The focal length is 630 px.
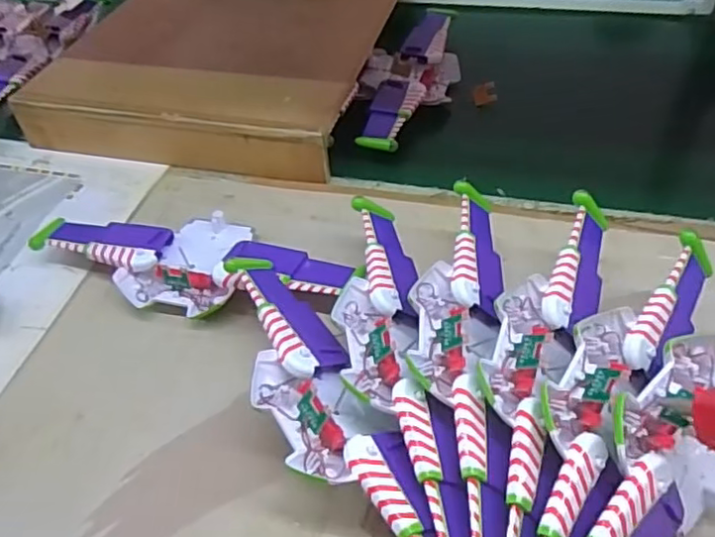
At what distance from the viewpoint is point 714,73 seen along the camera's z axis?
2.902ft

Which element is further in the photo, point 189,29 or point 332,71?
point 189,29

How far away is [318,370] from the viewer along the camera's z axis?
0.426 metres

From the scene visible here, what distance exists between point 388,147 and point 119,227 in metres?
0.270

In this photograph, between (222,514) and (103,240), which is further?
(103,240)

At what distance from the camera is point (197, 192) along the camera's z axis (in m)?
0.637

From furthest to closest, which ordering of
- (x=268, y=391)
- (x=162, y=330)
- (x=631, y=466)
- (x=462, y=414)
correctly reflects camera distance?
(x=162, y=330) → (x=268, y=391) → (x=462, y=414) → (x=631, y=466)

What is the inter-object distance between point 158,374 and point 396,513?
0.227 m

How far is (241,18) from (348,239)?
1.254ft

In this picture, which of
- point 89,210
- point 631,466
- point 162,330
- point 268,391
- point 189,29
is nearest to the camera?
point 631,466

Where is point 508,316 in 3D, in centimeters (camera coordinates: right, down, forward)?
(9.9, 3.1, 40.9)

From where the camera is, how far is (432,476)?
1.186ft

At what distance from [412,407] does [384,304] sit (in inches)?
3.28

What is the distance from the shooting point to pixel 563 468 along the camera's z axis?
13.50 inches

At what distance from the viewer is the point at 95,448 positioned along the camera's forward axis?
0.458 meters

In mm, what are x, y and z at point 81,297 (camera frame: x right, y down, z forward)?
(-239, 25, 553)

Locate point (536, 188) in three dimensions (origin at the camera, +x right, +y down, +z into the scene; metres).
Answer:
(0.251, -0.112, 0.871)

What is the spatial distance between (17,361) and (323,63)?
16.69 inches

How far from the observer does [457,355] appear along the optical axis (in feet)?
1.359

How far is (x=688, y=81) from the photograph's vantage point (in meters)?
0.901

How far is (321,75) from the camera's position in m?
0.677

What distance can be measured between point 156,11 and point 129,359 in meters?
0.497

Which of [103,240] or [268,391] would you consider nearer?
[268,391]
